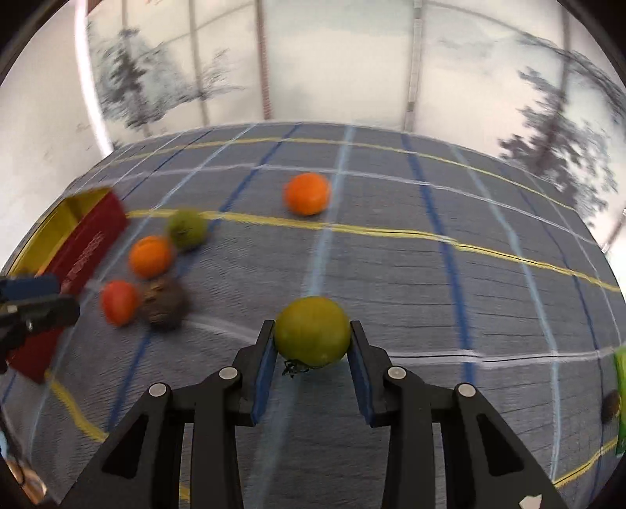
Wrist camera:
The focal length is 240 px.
the green fruit at [312, 333] width (real) (m): 0.03
depth reading for the green fruit at [312, 333] (m): 0.10
